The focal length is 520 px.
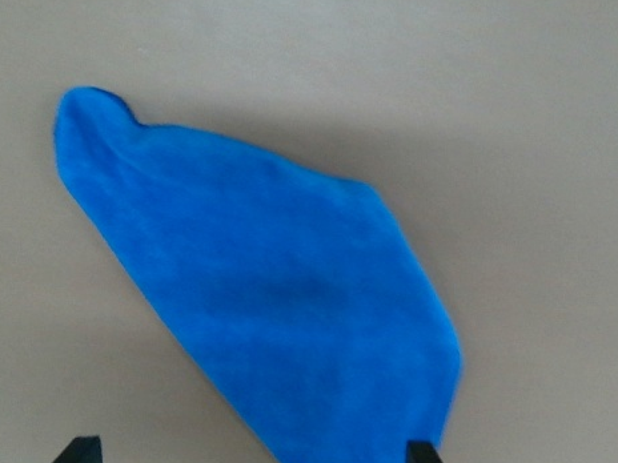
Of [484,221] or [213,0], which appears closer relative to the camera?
[213,0]

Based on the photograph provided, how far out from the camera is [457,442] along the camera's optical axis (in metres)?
0.401

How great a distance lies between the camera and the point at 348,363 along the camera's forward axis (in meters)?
0.373

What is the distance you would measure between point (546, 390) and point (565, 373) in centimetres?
1.9

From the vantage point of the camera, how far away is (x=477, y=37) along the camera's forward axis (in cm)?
31.5

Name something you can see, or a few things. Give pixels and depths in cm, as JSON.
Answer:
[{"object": "towel", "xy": [263, 302], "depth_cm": 35.6}]

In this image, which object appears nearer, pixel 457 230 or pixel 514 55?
pixel 514 55

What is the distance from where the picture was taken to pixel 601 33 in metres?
0.317

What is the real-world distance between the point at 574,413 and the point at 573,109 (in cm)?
23.1

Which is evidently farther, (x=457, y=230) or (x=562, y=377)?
(x=562, y=377)

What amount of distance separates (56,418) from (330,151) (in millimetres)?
291

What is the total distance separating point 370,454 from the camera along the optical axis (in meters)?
0.397

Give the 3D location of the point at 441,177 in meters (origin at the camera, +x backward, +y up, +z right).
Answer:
(-0.339, 0.035, 0.086)

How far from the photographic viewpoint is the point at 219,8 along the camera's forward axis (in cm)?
30.6

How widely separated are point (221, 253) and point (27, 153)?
0.139 meters

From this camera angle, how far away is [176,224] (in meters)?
0.336

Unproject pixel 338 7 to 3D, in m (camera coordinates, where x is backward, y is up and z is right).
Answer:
(-0.308, 0.130, 0.017)

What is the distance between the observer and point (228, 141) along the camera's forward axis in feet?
1.052
